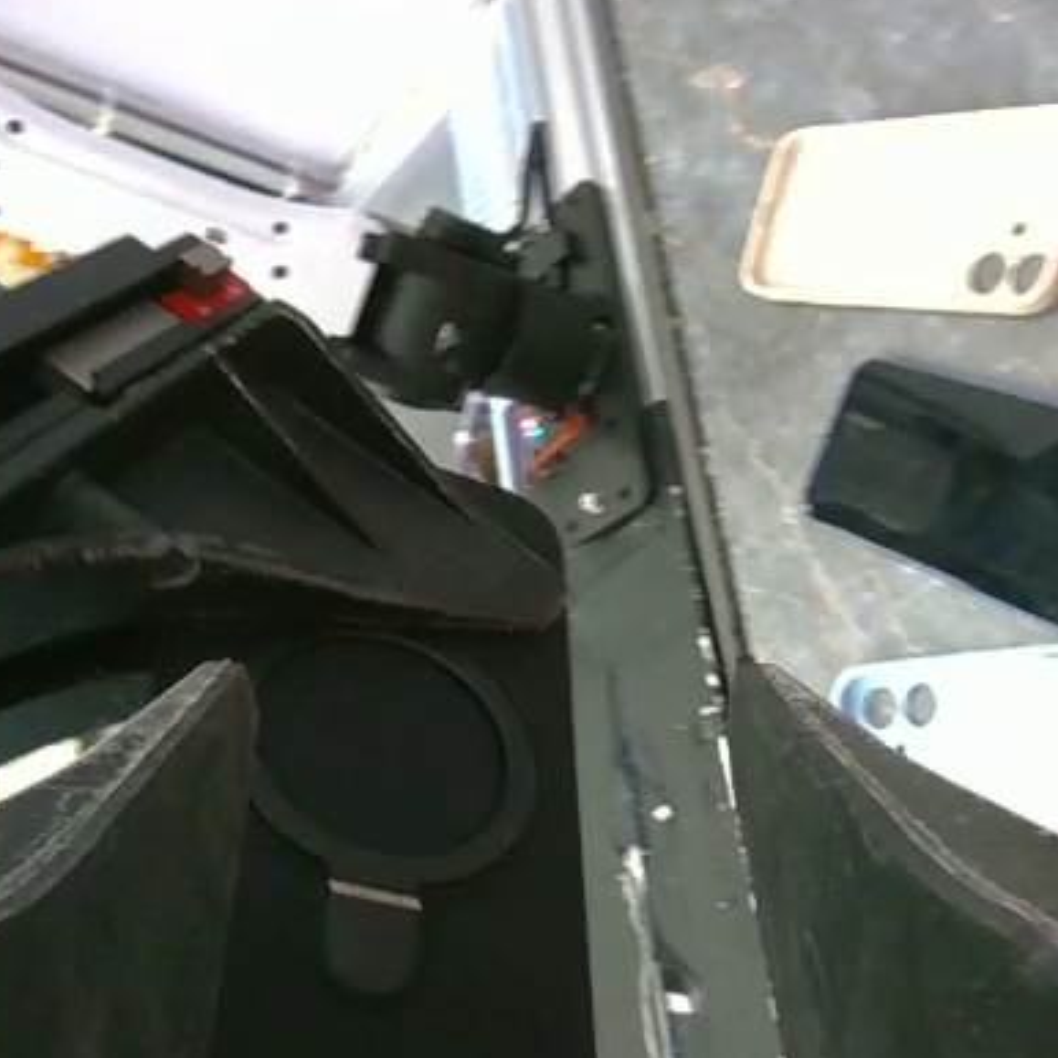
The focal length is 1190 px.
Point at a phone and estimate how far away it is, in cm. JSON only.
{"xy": [1023, 494], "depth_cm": 41.1}
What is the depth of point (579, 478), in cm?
60.9
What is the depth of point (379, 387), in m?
0.540
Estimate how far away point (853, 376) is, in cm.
48.1
